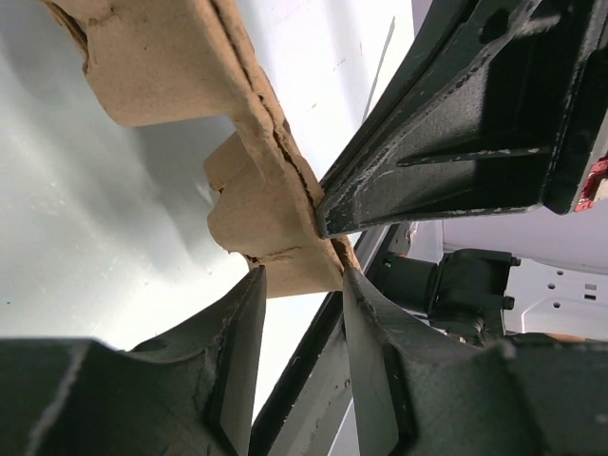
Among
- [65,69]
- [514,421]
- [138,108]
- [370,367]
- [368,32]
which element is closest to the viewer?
[514,421]

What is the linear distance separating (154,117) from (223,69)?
32 millimetres

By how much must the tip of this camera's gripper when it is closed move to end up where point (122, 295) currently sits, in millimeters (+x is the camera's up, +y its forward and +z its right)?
(-13, 27, -87)

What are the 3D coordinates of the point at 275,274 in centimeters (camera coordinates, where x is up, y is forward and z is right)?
(-1.9, 16.1, -1.4)

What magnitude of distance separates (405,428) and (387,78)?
1.347ft

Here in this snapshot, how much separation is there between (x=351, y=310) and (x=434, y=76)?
7.8cm

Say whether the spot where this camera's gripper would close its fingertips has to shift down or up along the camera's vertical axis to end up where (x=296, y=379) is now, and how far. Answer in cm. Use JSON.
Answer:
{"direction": "down", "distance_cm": 11.8}

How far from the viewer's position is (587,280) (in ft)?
1.160

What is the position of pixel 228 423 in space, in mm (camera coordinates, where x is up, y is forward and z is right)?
(-42, 81, -17)

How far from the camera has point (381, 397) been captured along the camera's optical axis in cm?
7.4

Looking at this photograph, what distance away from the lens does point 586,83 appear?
0.336 feet

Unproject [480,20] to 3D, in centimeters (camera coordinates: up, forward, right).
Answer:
(6.1, 10.6, 5.0)

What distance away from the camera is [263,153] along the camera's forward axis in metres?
0.121

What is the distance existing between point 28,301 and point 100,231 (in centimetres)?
3.8

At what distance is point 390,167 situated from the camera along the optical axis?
124 mm

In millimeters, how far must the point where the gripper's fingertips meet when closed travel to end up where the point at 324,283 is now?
9

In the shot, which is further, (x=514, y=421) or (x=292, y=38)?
(x=292, y=38)

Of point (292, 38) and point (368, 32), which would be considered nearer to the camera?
point (292, 38)

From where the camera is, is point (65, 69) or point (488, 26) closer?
point (488, 26)

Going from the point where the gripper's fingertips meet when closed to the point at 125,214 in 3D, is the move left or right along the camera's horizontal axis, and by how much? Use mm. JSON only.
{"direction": "left", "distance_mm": 83}

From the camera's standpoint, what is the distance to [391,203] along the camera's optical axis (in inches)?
5.19

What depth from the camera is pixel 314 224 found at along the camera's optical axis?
0.134m

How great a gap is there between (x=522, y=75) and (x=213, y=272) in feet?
0.599

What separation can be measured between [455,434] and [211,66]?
0.319 ft

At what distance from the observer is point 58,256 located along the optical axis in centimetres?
14.9

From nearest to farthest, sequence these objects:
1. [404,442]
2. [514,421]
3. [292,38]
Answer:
1. [514,421]
2. [404,442]
3. [292,38]

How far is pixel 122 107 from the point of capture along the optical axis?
0.114m
